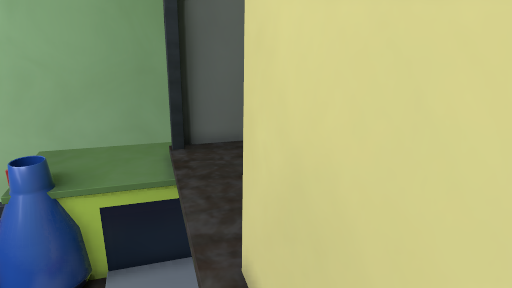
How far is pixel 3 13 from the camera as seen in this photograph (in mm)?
1517

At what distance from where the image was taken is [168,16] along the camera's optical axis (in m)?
0.69

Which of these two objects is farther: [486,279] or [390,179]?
[390,179]

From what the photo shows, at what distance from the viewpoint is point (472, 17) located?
0.312 ft

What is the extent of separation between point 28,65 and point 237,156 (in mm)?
1411

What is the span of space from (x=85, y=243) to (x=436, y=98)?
2.404 ft

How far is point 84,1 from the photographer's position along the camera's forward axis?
5.238 feet

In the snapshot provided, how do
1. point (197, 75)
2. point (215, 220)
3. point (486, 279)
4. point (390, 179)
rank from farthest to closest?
point (197, 75)
point (215, 220)
point (390, 179)
point (486, 279)

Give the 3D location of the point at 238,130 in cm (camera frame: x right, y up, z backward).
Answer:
(-4.4, 3.4, -85.1)

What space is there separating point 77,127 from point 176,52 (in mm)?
1294

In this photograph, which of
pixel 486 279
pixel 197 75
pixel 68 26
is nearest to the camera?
pixel 486 279

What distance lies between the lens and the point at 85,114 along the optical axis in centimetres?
175.2

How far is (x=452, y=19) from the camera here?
10.1 centimetres

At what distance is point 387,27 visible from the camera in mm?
128

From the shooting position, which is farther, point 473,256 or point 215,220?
point 215,220

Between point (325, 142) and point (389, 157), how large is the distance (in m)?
0.05

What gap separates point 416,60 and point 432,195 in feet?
0.15

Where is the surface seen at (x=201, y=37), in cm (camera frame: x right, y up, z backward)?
(-12.2, 23.9, -75.4)

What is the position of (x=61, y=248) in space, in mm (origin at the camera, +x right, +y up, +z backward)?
(-363, -195, -627)

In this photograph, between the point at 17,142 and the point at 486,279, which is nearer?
the point at 486,279

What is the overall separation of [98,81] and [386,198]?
1.84 metres

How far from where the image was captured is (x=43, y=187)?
619mm

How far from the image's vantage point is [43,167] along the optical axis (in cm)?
61.8
